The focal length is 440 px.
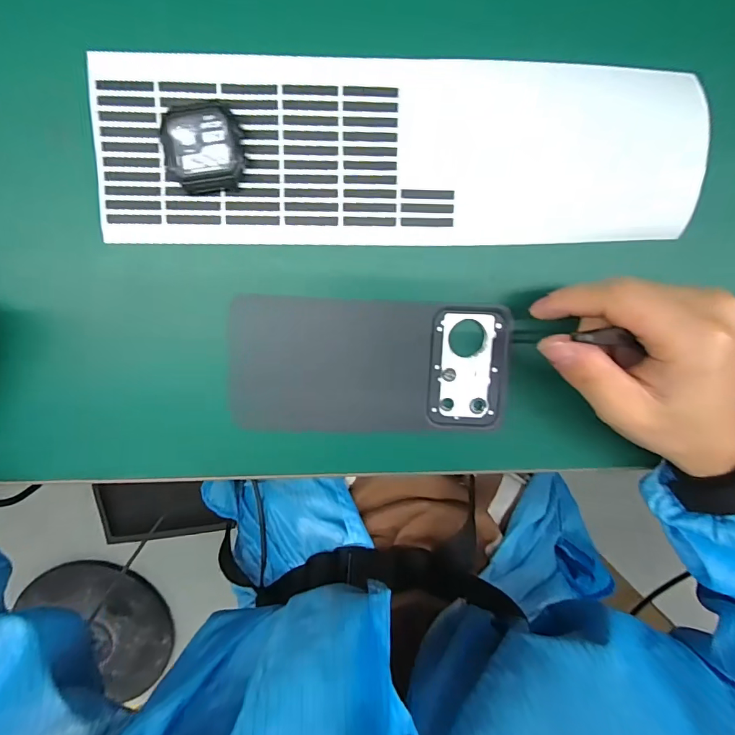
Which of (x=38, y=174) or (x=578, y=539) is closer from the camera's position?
(x=38, y=174)

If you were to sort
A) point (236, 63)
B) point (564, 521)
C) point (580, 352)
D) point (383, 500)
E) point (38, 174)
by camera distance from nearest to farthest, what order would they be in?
point (580, 352), point (236, 63), point (38, 174), point (383, 500), point (564, 521)

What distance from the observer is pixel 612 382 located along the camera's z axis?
0.199 metres

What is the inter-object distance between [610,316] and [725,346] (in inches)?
1.70

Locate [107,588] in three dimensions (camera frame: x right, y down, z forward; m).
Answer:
(-0.617, 0.523, 1.036)

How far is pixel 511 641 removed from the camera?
24.2 cm

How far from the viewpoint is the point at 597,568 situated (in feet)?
1.624

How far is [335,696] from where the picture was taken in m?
0.211

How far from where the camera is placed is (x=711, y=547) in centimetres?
24.2

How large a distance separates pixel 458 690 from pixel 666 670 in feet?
0.379

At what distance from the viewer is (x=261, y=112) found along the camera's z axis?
229 mm

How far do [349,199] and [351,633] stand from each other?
23.8cm

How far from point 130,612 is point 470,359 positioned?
45.46 inches

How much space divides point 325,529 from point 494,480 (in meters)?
0.174

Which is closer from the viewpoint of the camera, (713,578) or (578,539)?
(713,578)

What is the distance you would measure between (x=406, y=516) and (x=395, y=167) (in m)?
0.286

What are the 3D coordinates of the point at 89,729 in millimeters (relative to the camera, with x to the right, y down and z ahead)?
(-153, 199, 240)

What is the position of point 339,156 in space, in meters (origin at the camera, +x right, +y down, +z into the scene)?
(-0.015, -0.114, 0.236)

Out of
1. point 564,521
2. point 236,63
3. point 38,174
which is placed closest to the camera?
point 236,63

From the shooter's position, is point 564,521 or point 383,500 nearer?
point 383,500

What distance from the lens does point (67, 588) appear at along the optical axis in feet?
3.378

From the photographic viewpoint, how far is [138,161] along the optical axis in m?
0.233

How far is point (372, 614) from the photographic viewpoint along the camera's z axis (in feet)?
0.825
